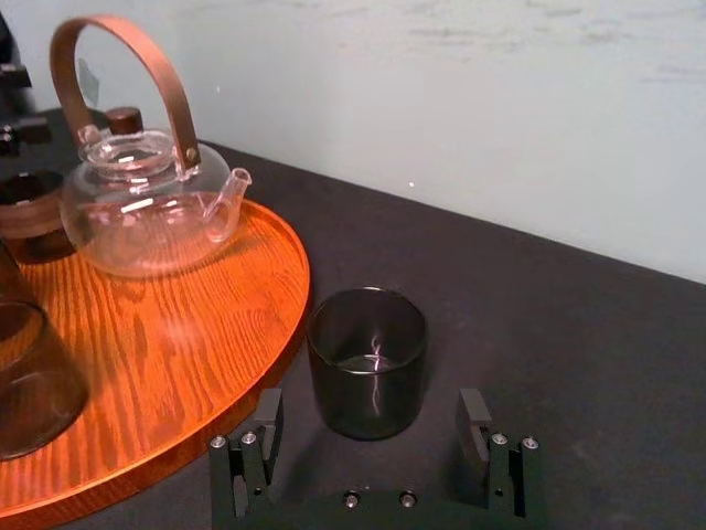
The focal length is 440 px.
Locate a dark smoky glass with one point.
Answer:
(366, 359)

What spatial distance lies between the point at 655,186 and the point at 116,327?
0.425 meters

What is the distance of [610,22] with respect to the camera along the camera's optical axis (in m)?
0.303

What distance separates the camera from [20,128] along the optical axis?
333 mm

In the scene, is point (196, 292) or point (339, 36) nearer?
point (196, 292)

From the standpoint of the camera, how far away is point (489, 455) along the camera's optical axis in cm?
15.0

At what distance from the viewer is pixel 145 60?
0.284m

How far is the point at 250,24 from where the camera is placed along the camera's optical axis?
0.485 metres

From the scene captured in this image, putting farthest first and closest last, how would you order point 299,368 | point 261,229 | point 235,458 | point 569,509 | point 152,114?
point 152,114 > point 261,229 > point 299,368 > point 569,509 > point 235,458

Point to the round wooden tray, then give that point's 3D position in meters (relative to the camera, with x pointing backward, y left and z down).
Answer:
[166, 341], at (-0.301, 0.132, 0.049)

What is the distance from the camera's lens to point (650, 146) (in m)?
0.327

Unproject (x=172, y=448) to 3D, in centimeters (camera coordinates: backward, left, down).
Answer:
(-21.9, 9.3, 9.0)

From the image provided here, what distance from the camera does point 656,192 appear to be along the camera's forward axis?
13.38 inches

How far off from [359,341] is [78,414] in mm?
172

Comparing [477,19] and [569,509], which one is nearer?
[569,509]

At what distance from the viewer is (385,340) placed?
27.4cm

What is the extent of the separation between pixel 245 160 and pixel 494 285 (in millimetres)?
375

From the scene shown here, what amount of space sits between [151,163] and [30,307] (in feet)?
0.444

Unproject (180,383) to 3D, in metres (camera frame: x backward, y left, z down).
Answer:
(-0.271, 0.110, 0.070)

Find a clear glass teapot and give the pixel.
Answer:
[143,210]
